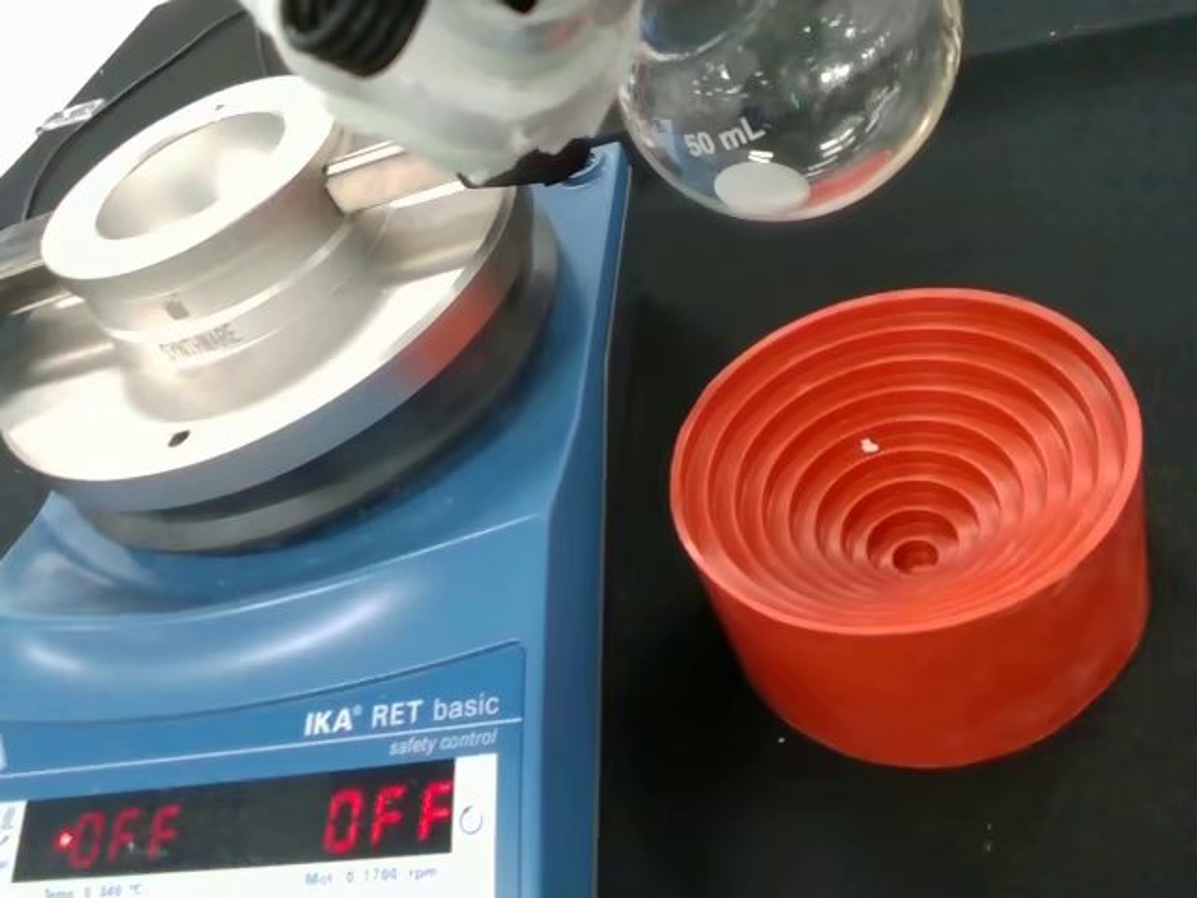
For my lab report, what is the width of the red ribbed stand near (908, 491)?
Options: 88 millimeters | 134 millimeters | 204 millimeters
88 millimeters
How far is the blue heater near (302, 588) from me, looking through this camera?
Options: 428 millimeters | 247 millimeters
247 millimeters
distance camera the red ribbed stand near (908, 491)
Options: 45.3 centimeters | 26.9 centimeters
26.9 centimeters
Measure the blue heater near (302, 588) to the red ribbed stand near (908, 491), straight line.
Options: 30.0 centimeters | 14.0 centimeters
14.0 centimeters
